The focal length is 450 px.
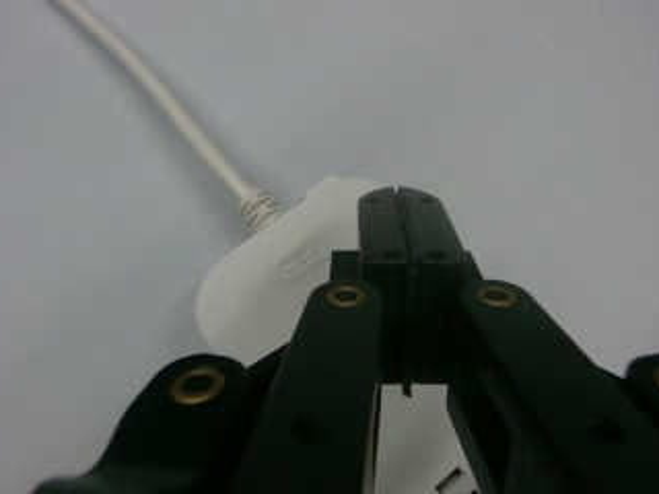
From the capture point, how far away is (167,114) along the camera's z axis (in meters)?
0.173

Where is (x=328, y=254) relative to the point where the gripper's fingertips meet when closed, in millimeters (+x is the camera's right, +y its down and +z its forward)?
(-13, 7, 18)

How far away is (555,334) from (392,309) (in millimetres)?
29

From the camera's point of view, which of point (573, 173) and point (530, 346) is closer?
point (530, 346)

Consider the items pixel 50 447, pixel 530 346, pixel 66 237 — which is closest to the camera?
pixel 530 346

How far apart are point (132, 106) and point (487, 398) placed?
0.567ft

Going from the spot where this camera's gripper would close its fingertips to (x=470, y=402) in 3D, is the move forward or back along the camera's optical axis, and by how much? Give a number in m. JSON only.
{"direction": "back", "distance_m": 0.036}

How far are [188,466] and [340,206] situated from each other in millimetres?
89

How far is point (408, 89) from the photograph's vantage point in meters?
0.178

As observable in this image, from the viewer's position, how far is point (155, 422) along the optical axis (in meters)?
0.056

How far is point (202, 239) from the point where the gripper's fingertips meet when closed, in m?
0.079

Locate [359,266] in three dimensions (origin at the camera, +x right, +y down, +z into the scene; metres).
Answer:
(0.006, 0.004, 0.086)

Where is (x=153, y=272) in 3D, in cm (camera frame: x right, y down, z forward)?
(-6.0, 0.9, 15.9)

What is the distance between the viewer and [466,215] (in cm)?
15.9

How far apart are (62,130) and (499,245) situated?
0.171 metres

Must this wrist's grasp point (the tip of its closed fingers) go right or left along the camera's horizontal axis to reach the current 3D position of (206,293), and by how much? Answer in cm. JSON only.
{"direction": "left", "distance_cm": 4.6}

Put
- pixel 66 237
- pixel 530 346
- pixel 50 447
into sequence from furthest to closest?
1. pixel 66 237
2. pixel 50 447
3. pixel 530 346

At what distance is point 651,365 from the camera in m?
0.058

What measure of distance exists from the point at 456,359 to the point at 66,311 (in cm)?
13.6

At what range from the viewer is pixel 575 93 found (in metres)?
0.173

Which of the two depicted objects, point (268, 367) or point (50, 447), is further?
point (50, 447)

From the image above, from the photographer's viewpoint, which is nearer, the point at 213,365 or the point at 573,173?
the point at 213,365

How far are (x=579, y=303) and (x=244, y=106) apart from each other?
0.145 m

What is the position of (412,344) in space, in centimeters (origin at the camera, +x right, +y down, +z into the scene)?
(1.6, 1.8, 8.3)

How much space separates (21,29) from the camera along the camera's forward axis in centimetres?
19.7

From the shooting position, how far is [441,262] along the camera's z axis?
0.080m

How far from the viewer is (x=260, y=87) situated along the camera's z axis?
0.182 meters
